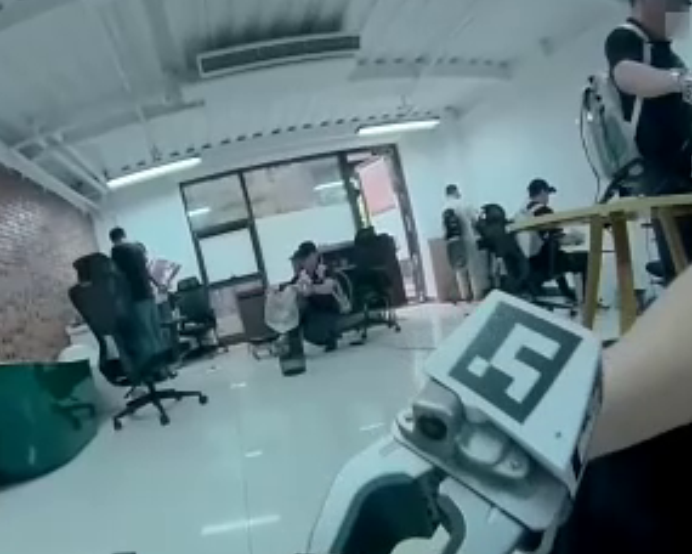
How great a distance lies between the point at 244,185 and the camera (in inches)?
190.11

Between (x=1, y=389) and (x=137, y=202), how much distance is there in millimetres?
3671

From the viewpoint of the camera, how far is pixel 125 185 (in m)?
4.24

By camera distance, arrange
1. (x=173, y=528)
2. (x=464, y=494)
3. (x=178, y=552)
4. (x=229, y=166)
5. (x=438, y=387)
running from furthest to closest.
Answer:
1. (x=229, y=166)
2. (x=173, y=528)
3. (x=178, y=552)
4. (x=438, y=387)
5. (x=464, y=494)

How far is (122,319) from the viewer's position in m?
1.89

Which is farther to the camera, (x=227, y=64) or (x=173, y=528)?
(x=227, y=64)

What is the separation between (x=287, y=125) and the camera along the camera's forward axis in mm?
4719

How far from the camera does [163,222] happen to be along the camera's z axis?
4.41m

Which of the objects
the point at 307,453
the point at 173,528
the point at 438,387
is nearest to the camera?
the point at 438,387

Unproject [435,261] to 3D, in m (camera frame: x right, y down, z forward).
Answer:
(1.301, -0.245, 5.716)

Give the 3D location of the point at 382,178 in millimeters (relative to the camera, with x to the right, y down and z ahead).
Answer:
(544, -1404, 5635)

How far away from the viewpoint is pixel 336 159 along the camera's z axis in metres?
5.35

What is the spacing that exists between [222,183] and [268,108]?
1173mm

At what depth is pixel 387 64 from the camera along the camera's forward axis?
3.80 m

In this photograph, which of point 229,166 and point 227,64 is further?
point 229,166

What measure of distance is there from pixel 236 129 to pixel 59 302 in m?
2.89

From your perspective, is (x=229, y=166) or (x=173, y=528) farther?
(x=229, y=166)

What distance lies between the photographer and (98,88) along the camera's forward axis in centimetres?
256.2

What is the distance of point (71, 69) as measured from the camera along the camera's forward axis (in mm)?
2207

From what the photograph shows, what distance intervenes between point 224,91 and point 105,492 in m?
3.28

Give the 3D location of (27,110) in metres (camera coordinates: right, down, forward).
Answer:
(-2.399, -1.597, 2.301)

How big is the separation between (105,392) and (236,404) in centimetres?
99.2

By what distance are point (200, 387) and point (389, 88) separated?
3.86 meters
